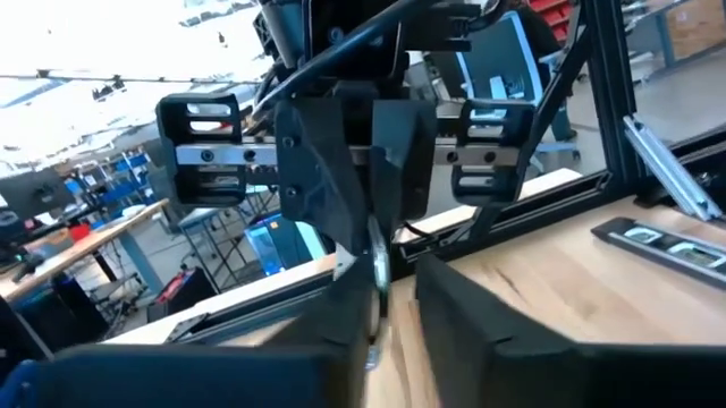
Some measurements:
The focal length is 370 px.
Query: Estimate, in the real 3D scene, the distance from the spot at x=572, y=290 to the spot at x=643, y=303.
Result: approx 6 cm
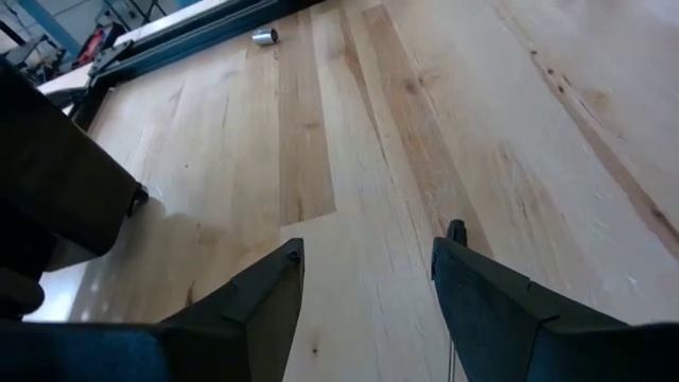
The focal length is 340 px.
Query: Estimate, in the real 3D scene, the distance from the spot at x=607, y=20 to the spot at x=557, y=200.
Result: approx 18 cm
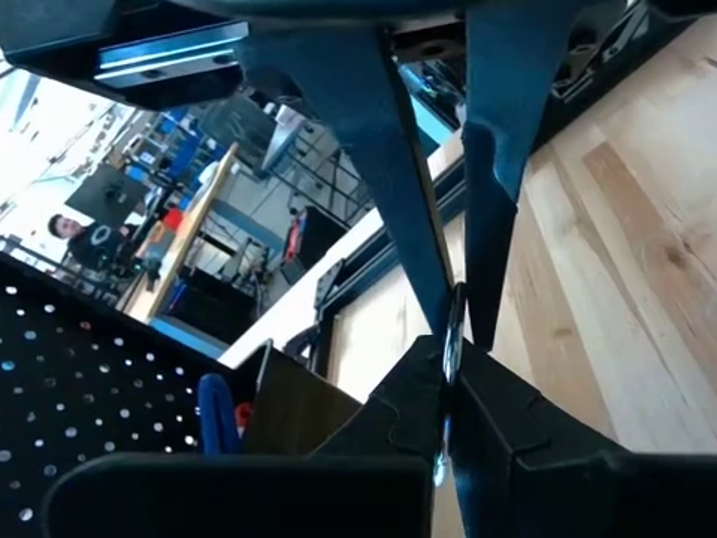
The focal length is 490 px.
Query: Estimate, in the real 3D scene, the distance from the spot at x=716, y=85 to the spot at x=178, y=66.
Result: approx 40 cm
